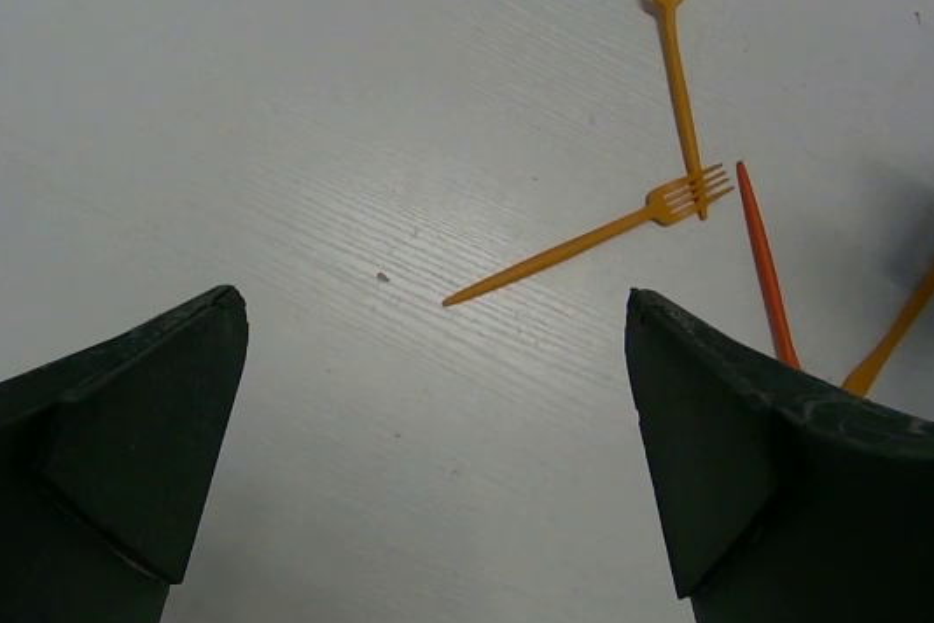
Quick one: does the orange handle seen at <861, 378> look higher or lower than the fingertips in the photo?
lower
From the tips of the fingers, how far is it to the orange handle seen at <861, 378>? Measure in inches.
about 13.7 in
